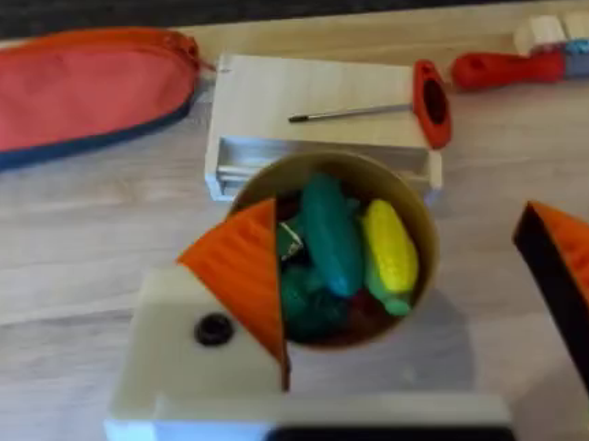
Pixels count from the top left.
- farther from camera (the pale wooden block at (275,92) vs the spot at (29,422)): the pale wooden block at (275,92)
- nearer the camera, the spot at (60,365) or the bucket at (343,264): the bucket at (343,264)
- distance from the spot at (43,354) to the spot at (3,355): 0.033 meters
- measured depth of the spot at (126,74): 0.439 meters
